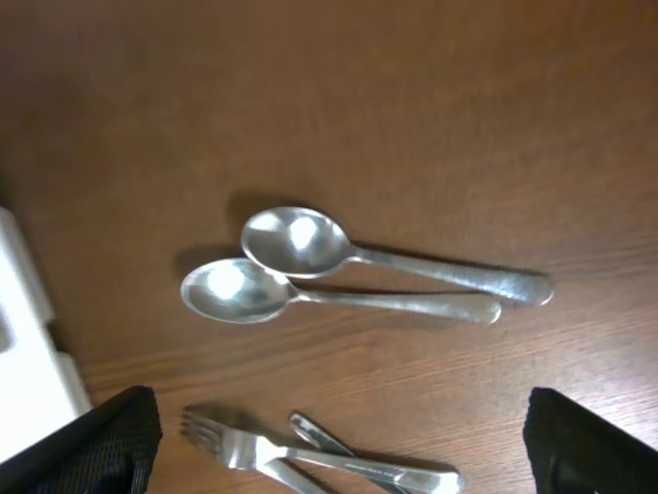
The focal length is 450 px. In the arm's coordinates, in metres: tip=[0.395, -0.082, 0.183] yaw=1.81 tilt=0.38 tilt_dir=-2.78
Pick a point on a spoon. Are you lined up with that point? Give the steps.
Spoon: at (294, 240)
Where the gripper would land: (354, 285)
Error right in the image ≈ -0.036 m
Error up in the image ≈ 0.029 m
Image right, in the arm's axes = (cos(yaw), sin(yaw)) = (cos(1.81), sin(1.81)) = (-0.237, 0.972)
Image up, in the arm's axes = (-sin(yaw), cos(yaw)) = (-0.972, -0.237)
Move = error right · image right + error up · image up = -0.036 · (-0.237, 0.972) + 0.029 · (-0.972, -0.237) = (-0.020, -0.042) m
Target = tip + move = (0.395, -0.082) + (-0.020, -0.042) = (0.375, -0.124) m
Distance to move = √((-0.020)² + (-0.042)²) = 0.047 m
Lined up (within 0.02 m)? 0.047 ≥ 0.02, so no
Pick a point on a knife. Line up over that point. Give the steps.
Knife: at (309, 431)
Where the gripper would land: (354, 285)
Error right in the image ≈ -0.029 m
Error up in the image ≈ -0.098 m
Image right, in the arm's axes = (cos(yaw), sin(yaw)) = (cos(1.81), sin(1.81)) = (-0.237, 0.972)
Image up, in the arm's axes = (-sin(yaw), cos(yaw)) = (-0.972, -0.237)
Move = error right · image right + error up · image up = -0.029 · (-0.237, 0.972) + (-0.098) · (-0.972, -0.237) = (0.102, -0.005) m
Target = tip + move = (0.395, -0.082) + (0.102, -0.005) = (0.497, -0.087) m
Distance to move = √(0.102² + (-0.005)²) = 0.102 m
Already lined up (within 0.02 m)? 0.102 ≥ 0.02, so no
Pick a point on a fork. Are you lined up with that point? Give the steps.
Fork: at (241, 450)
Where the gripper would land: (354, 285)
Error right in the image ≈ -0.075 m
Error up in the image ≈ -0.112 m
Image right, in the arm's axes = (cos(yaw), sin(yaw)) = (cos(1.81), sin(1.81)) = (-0.237, 0.972)
Image up, in the arm's axes = (-sin(yaw), cos(yaw)) = (-0.972, -0.237)
Move = error right · image right + error up · image up = -0.075 · (-0.237, 0.972) + (-0.112) · (-0.972, -0.237) = (0.127, -0.046) m
Target = tip + move = (0.395, -0.082) + (0.127, -0.046) = (0.522, -0.128) m
Distance to move = √(0.127² + (-0.046)²) = 0.135 m
Lined up (within 0.02 m)? 0.135 ≥ 0.02, so no
